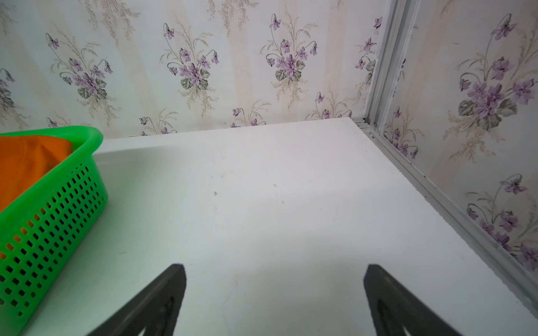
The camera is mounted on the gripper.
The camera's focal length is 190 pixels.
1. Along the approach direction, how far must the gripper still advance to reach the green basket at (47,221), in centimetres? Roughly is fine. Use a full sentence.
The forward offset of the green basket at (47,221) from the gripper's fingertips along the tool axis is 8 cm.
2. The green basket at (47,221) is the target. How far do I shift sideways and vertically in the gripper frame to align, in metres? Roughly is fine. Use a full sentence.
In the end effector's frame, pointing the fingers straight at the green basket at (47,221) calls for a shift of 0.23 m to the left and 0.04 m down.
